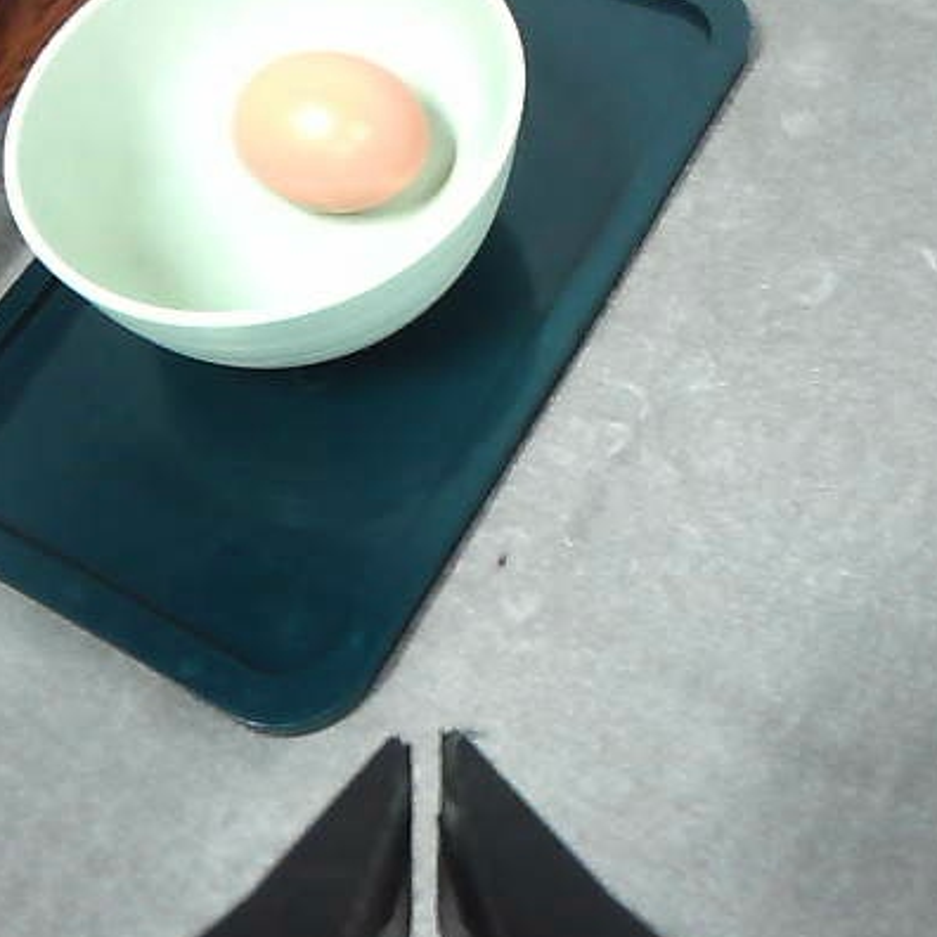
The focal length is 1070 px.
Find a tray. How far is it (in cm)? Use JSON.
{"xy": [247, 528], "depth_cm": 28.8}
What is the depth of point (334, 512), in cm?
28.6
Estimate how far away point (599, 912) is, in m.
0.08
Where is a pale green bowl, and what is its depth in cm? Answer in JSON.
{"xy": [136, 199], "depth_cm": 30.4}
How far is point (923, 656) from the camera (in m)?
0.25
